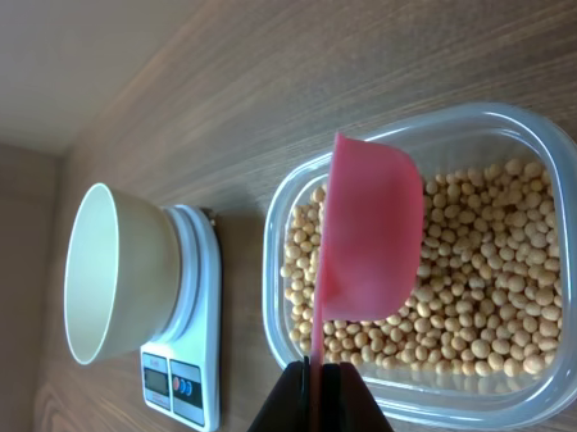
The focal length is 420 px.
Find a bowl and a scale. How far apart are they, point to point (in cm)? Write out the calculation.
Bowl: at (478, 133), depth: about 15.7 cm
Scale: at (180, 354), depth: about 40.7 cm
Offset in the image plane: about 25.5 cm
Depth offset = 40.7 - 15.7 = 25.0 cm
Total distance = sqrt(offset in the image plane^2 + depth offset^2) = sqrt(25.5^2 + 25.0^2) = 35.7 cm
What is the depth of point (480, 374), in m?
0.172
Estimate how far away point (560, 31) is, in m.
0.202
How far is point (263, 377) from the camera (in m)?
0.343
